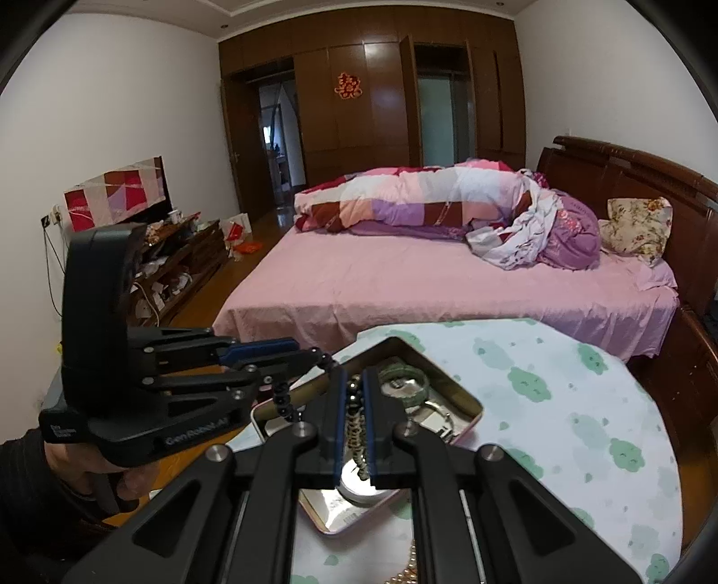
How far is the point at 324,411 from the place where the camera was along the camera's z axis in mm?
88

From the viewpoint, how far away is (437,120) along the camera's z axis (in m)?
2.931

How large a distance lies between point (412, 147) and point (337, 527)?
310.4 centimetres

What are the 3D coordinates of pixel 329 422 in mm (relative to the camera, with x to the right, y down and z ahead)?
(-7, 36, 81)

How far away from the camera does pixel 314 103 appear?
7.827ft

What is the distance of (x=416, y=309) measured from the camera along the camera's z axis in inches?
28.21

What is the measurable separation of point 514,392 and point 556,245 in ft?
2.730

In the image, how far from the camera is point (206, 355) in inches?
6.53

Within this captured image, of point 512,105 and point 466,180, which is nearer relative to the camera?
point 466,180

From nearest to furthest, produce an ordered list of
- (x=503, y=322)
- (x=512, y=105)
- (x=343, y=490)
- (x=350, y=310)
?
(x=343, y=490)
(x=503, y=322)
(x=350, y=310)
(x=512, y=105)

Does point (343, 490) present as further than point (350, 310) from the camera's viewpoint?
No

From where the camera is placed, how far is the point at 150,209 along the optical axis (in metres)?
1.537

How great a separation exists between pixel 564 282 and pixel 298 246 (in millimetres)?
1052

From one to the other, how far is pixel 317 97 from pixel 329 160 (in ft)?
2.527

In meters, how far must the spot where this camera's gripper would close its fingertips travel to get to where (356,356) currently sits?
0.176

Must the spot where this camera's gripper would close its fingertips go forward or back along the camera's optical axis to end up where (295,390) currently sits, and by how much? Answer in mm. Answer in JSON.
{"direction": "forward", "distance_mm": 140}

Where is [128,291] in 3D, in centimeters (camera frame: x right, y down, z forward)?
(-11.0, -0.7, 10.4)

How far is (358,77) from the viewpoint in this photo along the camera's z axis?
2171 mm

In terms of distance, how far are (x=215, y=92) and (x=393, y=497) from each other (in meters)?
3.624

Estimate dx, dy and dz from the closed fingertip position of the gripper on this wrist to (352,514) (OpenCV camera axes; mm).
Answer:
(1, 152, 68)

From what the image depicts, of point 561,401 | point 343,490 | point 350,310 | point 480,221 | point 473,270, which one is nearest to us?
point 343,490

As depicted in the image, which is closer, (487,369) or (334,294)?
(487,369)

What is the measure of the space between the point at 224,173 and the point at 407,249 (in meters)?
2.670

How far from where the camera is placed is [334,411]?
3.41 inches

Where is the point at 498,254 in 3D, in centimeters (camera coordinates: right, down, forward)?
(51.2, -18.2, 83.7)

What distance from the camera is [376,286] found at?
804 mm

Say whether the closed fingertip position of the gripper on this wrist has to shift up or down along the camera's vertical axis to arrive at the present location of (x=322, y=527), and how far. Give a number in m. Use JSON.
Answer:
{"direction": "down", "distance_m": 0.140}
